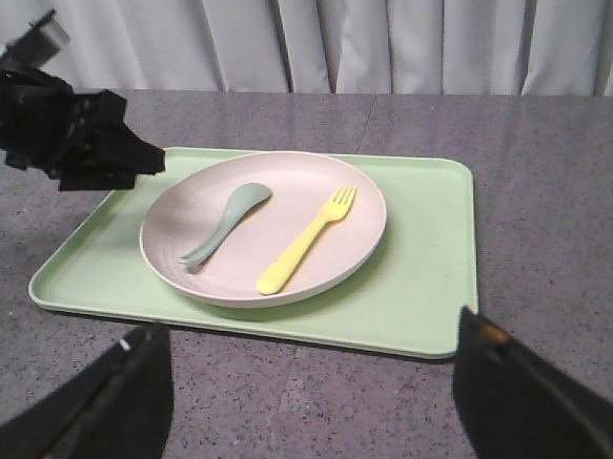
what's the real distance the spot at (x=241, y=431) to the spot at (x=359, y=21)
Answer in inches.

21.8 inches

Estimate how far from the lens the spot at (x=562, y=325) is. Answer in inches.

15.3 inches

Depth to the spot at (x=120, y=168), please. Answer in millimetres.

435 millimetres

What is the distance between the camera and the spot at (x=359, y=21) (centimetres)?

69.4 centimetres

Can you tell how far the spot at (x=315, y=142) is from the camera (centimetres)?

65.0 centimetres

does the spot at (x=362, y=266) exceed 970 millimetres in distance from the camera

no

